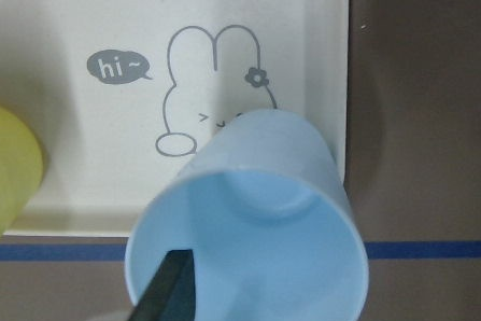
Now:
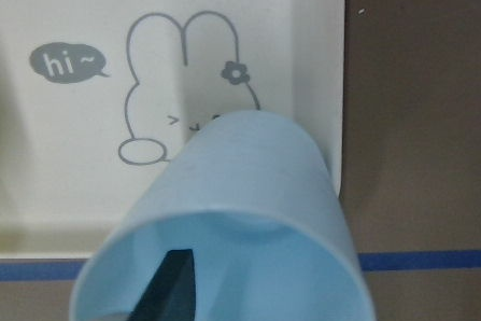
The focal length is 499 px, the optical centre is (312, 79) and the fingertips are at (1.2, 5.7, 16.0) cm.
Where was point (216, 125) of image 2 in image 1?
[239, 121]
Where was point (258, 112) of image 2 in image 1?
[275, 110]
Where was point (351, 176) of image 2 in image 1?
[353, 170]
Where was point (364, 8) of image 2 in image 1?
[365, 24]
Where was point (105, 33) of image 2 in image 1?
[150, 43]
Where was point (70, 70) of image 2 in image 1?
[119, 73]
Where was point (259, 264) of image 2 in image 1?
[273, 241]
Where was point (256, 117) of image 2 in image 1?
[273, 115]
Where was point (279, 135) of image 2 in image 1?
[292, 126]
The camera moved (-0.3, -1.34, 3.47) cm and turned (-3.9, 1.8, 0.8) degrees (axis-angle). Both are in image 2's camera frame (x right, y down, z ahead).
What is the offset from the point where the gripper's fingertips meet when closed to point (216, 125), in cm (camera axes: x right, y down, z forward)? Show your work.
In image 1: (239, 121)
Lens distortion: small
Corrected for the turn = (239, 121) rotated by (3.9, -1.8, -0.8) degrees = (224, 88)
Shift in y = 88 − 125 = -37 px
Pixels from centre = 88 − 79 = 9 px
Depth = (focal length × move down − pixels from centre × move ahead) / shift = (499 × (-1.34) − 9 × 3.47) / (-37) = (-668.66 − 31.23) / (-37) = -699.89 / (-37) = 18.9 cm
Right of the camera = (x − centre x) × depth / focal length = (216 − 312) × 18.9 / 499 = -3.6 cm
Down from the camera = (y − centre y) × depth / focal length = (125 − 79) × 18.9 / 499 = 1.7 cm
Offset = (right, down, depth) − fingertips = (-3.6, 1.7, 18.9) − (1.2, 5.7, 16.0) = (-4.8, -4.0, 2.9) cm
Would closing now pinch that exact spot? no
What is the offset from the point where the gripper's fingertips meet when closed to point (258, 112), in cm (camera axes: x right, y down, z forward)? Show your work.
In image 1: (275, 110)
Lens distortion: small
Corrected for the turn = (275, 110) rotated by (3.9, -1.8, -0.8) degrees = (259, 77)
Shift in y = 77 − 112 = -35 px
Pixels from centre = 77 − 79 = -2 px
Depth = (focal length × move down − pixels from centre × move ahead) / shift = (499 × (-1.34) − (-2) × 3.47) / (-35) = (-668.66 − (-6.94)) / (-35) = -661.72 / (-35) = 18.9 cm
Right of the camera = (x − centre x) × depth / focal length = (258 − 312) × 18.9 / 499 = -2.0 cm
Down from the camera = (y − centre y) × depth / focal length = (112 − 79) × 18.9 / 499 = 1.2 cm
Offset = (right, down, depth) − fingertips = (-2.0, 1.2, 18.9) − (1.2, 5.7, 16.0) = (-3.2, -4.5, 2.9) cm
Would closing now pinch that exact spot? no
